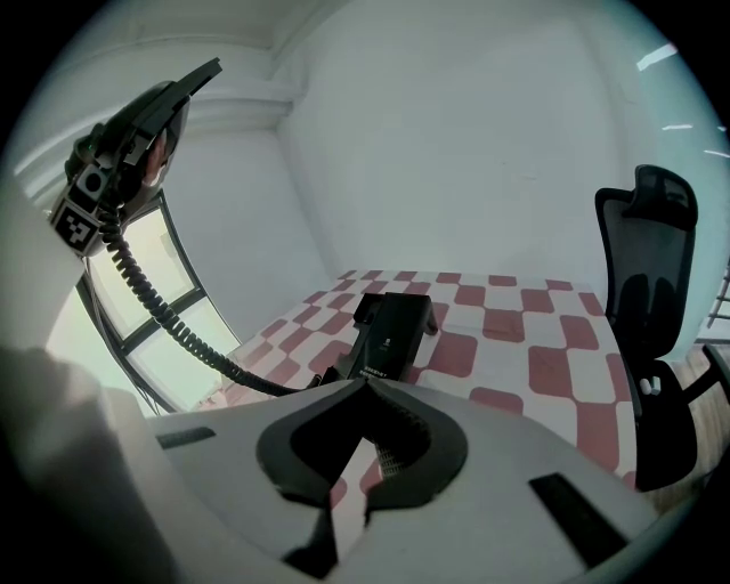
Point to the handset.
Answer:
(155, 108)

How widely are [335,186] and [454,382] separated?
135.2 centimetres

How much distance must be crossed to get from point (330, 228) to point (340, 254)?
24.4 cm

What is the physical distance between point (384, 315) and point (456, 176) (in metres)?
0.892

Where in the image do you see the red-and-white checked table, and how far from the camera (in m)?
(512,331), 0.239 m

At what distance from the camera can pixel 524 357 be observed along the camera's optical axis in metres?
0.193

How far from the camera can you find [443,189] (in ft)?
2.612

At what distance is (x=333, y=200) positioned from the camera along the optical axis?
4.017ft

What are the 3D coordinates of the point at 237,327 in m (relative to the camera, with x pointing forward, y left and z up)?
(1.107, 0.976, -0.266)

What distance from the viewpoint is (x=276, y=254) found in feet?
4.350

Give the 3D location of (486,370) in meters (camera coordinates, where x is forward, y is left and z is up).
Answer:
(0.204, -0.168, -0.110)

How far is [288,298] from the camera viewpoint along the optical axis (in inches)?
56.50

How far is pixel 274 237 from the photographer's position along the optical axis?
50.97 inches

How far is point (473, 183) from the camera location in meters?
0.692

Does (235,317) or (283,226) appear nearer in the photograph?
(235,317)

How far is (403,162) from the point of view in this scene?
0.823 m

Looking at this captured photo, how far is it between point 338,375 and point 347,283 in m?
0.432

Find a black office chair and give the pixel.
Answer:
(650,286)

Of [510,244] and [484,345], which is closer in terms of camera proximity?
[484,345]

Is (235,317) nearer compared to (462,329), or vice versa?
(462,329)
